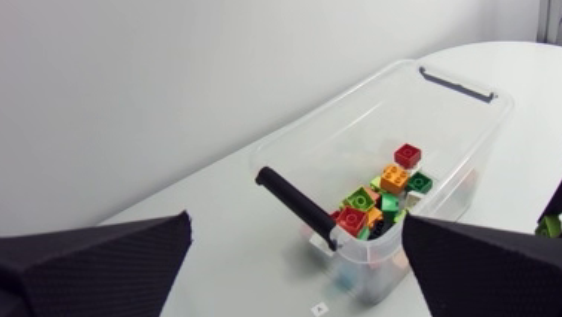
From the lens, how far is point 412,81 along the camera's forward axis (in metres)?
0.452

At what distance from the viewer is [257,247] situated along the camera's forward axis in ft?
1.597

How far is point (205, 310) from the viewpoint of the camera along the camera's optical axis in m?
0.421

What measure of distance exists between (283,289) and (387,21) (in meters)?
0.622

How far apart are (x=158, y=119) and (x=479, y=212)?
55.3 centimetres

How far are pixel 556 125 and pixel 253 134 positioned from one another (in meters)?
0.629

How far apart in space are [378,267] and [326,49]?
0.499 meters

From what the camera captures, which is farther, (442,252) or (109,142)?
(109,142)

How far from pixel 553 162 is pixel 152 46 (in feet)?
2.342

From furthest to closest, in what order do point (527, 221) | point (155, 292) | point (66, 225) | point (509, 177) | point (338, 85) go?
point (338, 85)
point (66, 225)
point (509, 177)
point (527, 221)
point (155, 292)

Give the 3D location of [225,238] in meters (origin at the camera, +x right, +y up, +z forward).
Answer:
(-0.087, -0.126, 0.513)

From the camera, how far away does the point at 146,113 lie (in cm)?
56.1

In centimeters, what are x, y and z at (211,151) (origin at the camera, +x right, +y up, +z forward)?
(-13.9, 1.4, 66.6)

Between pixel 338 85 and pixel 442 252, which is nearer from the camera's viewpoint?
pixel 442 252

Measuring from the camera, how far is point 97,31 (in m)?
0.449

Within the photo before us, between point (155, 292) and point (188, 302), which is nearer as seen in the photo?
point (155, 292)

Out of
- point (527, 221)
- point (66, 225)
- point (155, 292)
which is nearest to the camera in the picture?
point (155, 292)

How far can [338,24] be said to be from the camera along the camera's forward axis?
65.8 cm

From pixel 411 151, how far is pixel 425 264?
44.1 centimetres

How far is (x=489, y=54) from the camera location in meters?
0.746

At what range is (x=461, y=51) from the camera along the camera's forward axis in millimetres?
786

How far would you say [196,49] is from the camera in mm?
549

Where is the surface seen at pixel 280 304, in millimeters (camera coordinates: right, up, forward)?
(-2, -189, 408)
